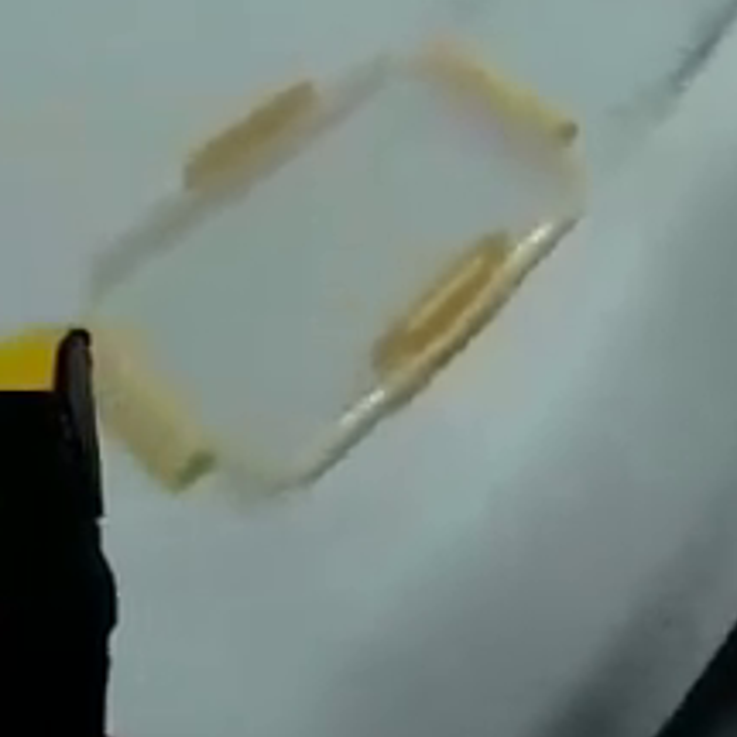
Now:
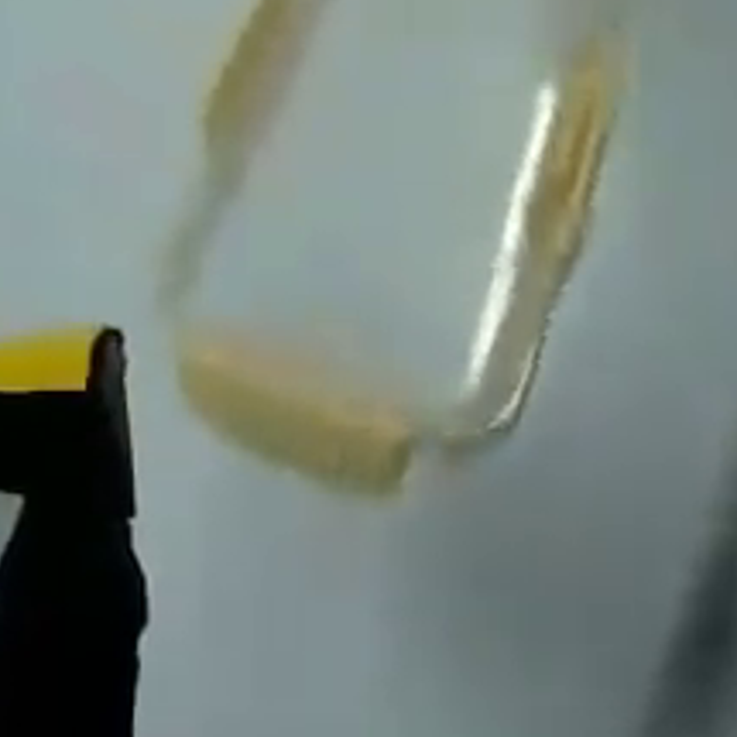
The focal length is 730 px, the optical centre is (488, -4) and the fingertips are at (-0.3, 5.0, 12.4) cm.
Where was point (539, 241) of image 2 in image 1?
[381, 372]
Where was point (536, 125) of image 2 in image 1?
[417, 290]
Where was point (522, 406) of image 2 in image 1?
[307, 481]
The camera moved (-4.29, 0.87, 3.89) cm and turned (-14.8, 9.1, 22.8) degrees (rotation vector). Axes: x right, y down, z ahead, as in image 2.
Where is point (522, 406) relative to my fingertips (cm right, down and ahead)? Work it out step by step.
Match in image 1: (307, 481)
Lens distortion: significant, but it mostly cancels in the depth
Corrected for the turn = (307, 481) rotated by (14.8, -9.1, -22.8) degrees = (365, 306)
Shift in x = 365 - 522 = -157 px
Pixels from centre = 365 - 488 = -123 px
Depth = (focal length × move right - pixels from centre × move ahead) / shift = (730 × (-4.29) - (-123) × 3.89) / (-157) = (-3131.7 - (-478.47)) / (-157) = -2653.23 / (-157) = 16.9 cm
Right of the camera ≈ 0.9 cm
Down from the camera ≈ 10.7 cm
Offset = (right, down, depth) - fingertips = (0.9, 10.7, 16.9) - (-0.3, 5.0, 12.4) = (1.2, 5.7, 4.5) cm
Is that point where the fingertips would close? no
